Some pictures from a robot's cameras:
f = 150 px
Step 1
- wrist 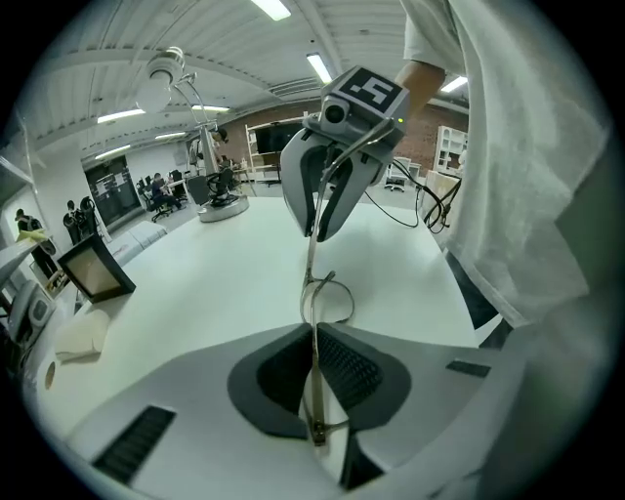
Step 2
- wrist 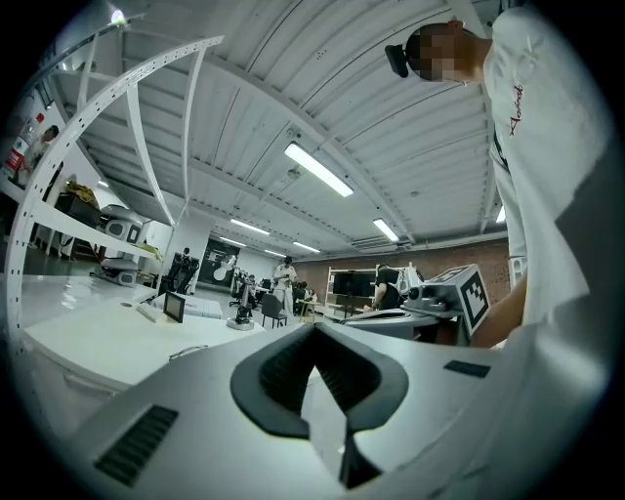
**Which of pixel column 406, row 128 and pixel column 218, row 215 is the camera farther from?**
Pixel column 218, row 215.

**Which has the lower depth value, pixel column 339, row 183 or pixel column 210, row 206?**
Pixel column 339, row 183.

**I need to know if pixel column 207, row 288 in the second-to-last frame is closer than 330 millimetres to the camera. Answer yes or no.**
Yes.

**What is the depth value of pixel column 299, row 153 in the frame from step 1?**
125 millimetres.

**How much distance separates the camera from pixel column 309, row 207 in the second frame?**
3487 millimetres.

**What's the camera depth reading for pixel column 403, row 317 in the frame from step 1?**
122 millimetres.

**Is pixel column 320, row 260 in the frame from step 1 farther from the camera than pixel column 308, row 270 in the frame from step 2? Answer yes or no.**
No.

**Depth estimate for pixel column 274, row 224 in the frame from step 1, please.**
297 millimetres.

